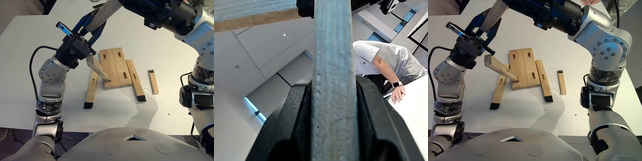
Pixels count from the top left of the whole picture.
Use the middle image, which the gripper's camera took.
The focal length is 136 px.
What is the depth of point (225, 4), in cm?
11.4
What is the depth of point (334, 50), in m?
0.078
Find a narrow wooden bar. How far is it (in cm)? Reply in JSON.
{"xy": [333, 66], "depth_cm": 7.5}
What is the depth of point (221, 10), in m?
0.112
